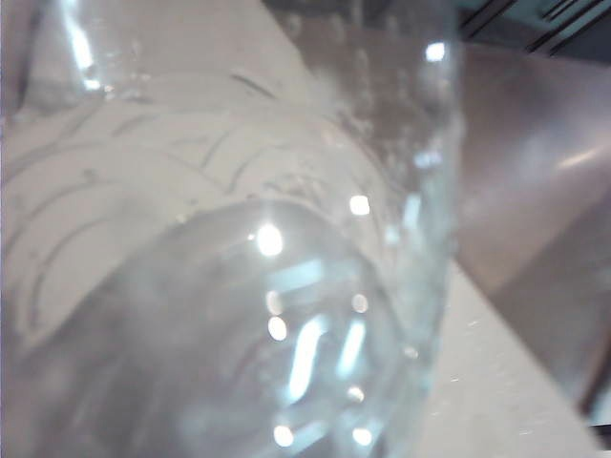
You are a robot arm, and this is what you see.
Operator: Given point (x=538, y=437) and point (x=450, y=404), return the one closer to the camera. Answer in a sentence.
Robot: In the depth comparison of point (x=538, y=437) and point (x=450, y=404), the closer one is point (x=450, y=404).
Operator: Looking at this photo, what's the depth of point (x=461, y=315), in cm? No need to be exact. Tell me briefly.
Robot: The image puts point (x=461, y=315) at a depth of 36 cm.
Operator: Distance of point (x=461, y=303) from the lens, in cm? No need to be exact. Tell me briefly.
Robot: Along the camera's viewing axis, point (x=461, y=303) is 37 cm out.
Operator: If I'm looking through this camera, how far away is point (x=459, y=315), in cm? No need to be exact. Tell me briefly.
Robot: In camera coordinates, point (x=459, y=315) has a depth of 36 cm.
